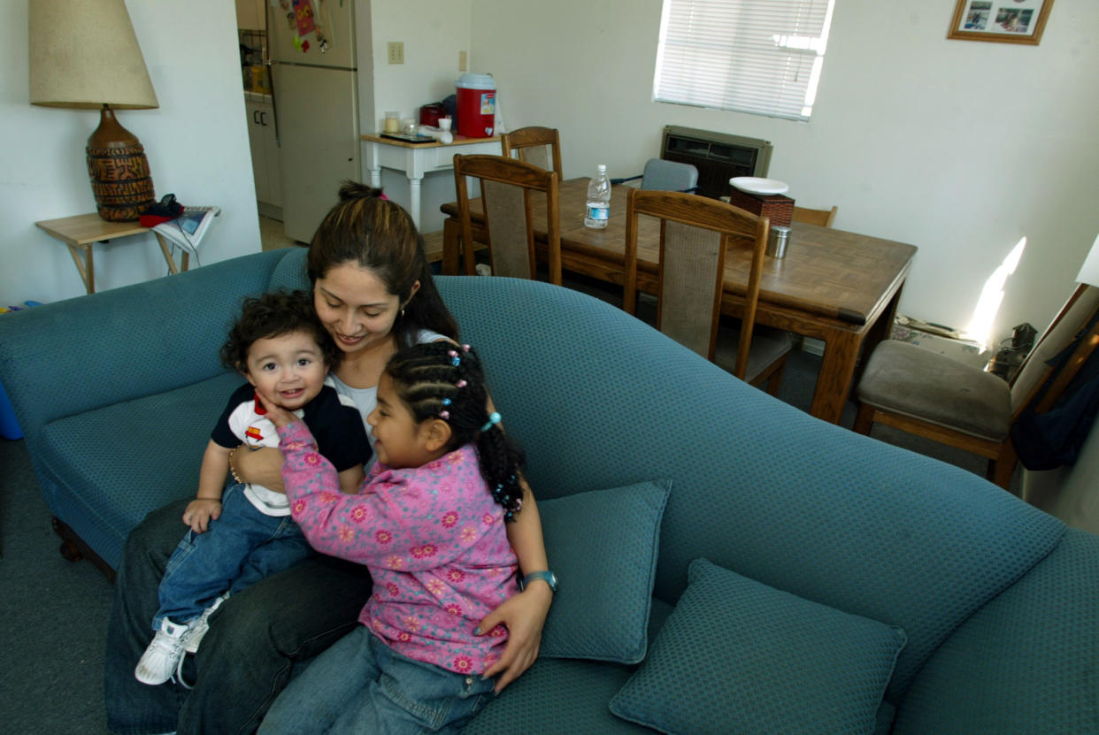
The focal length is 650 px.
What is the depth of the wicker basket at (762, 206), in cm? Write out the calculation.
Endpoints: (729, 202), (793, 212)
Real span: about 23.6 cm
Span in the image = sqrt((793 - 729)^2 + (212 - 202)^2) = 65 px
Depth = focal length * real span / span in the image = 650 * 23.6 / 65 = 236.0 cm
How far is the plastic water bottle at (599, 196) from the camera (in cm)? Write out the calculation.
Endpoints: (602, 164), (595, 229)
Real span: about 25.8 cm
Span in the image = sqrt((602 - 595)^2 + (229 - 164)^2) = 65 px
Depth = focal length * real span / span in the image = 650 * 25.8 / 65 = 258.0 cm
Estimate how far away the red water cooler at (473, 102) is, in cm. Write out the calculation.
Endpoints: (475, 73), (475, 138)
Real span: about 38.2 cm
Span in the image = 138 - 73 = 65 px
Depth = focal length * real span / span in the image = 650 * 38.2 / 65 = 382.0 cm
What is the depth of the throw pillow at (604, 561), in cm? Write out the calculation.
Endpoints: (604, 489), (604, 661)
Real span: about 30.4 cm
Span in the image = 661 - 489 = 172 px
Depth = focal length * real span / span in the image = 650 * 30.4 / 172 = 114.9 cm
